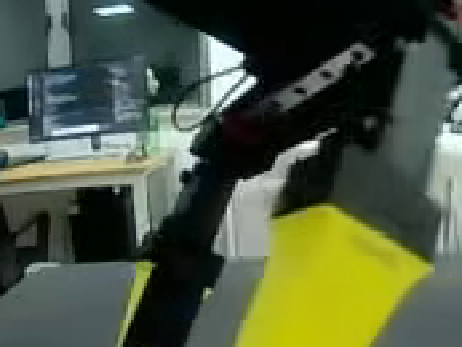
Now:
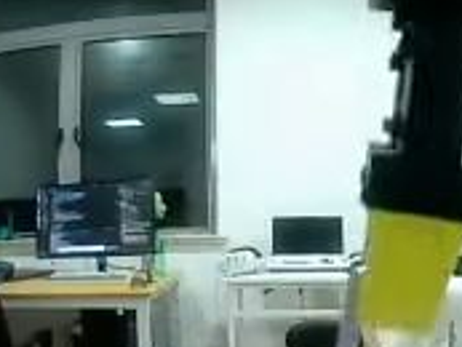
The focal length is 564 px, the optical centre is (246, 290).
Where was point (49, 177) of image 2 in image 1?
[39, 61]
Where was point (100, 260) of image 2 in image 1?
[94, 139]
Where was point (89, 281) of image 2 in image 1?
[84, 161]
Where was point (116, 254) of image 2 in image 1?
[110, 133]
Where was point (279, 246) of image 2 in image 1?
hidden
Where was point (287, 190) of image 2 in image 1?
hidden
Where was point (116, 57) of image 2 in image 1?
out of view
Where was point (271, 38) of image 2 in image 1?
out of view
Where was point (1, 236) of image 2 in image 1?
out of view
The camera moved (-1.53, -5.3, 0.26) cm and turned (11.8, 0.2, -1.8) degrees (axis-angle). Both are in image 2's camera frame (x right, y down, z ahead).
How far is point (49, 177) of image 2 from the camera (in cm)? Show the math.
Match in image 1: (39, 61)
Lens distortion: too large to triangulate
Estimated depth ≈ 300.5 cm
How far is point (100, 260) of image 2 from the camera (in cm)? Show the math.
Match in image 1: (94, 139)
Lens distortion: too large to triangulate
Estimated depth ≈ 247.7 cm
